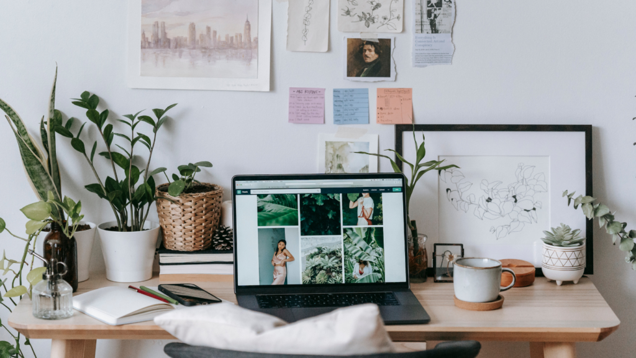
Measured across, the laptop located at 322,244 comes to 0.38 m.
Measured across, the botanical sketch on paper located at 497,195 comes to 0.26 m.
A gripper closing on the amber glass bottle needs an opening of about 0.07 m.
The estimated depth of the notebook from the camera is 1.27 m.
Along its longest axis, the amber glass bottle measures 0.15 m.
